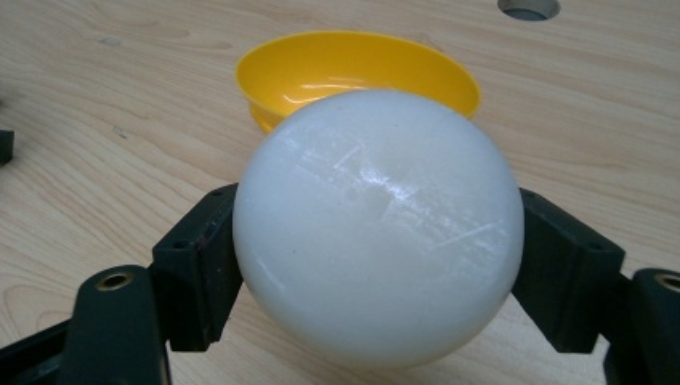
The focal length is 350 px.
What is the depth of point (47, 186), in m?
0.227
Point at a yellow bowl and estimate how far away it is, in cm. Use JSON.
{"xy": [308, 66], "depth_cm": 20.9}
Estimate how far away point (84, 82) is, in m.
0.286
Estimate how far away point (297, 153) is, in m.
0.076
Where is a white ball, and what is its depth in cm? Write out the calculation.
Position in the image: (379, 218)
Edges: (234, 228), (522, 228)
Size in the image = 522 - 234 = 288 px
Actual size: about 6.2 cm
Depth = focal length * actual size / size in the image = 350 * 6.2 / 288 = 7.5 cm
